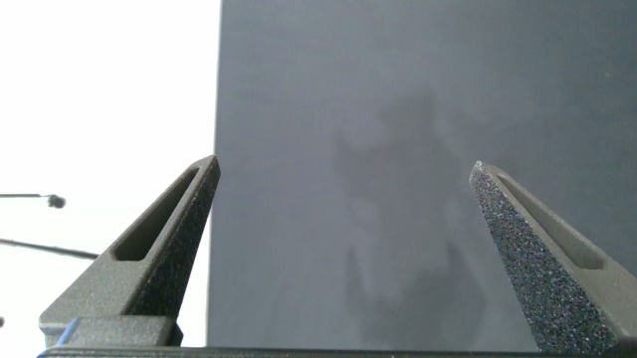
Query: How far off is point <375, 111> from point <368, 162>?
1: 35.3 centimeters
2: 6.0 centimeters
3: 10.9 centimeters
4: 19.6 centimeters
Result: 2
Query: I'd like to know the distance between point <386, 99> and point <328, 28>.
1: 6.6 centimeters
2: 12.9 centimeters
Result: 2
Query: Estimate the true distance between point <565, 146> and point <507, 52>.
1: 11.5 centimeters
2: 6.6 centimeters
Result: 1
Query: Tell me how far into the scene point <368, 162> sits, measured from the camera.
1: 60.3 centimeters
2: 99.7 centimeters
3: 36.4 centimeters
Result: 3
Query: Which sits further from the lens, point <386, 99> or point <565, 146>?
1: point <386, 99>
2: point <565, 146>
Result: 1
Query: How much distance separates the camera from point <507, 52>?
1: 34.0 centimeters
2: 22.1 centimeters
3: 14.4 centimeters
4: 52.3 centimeters
Result: 1
Query: Please tell me the depth of point <328, 28> as seen from the camera.
1: 78.5 centimeters
2: 41.5 centimeters
Result: 2
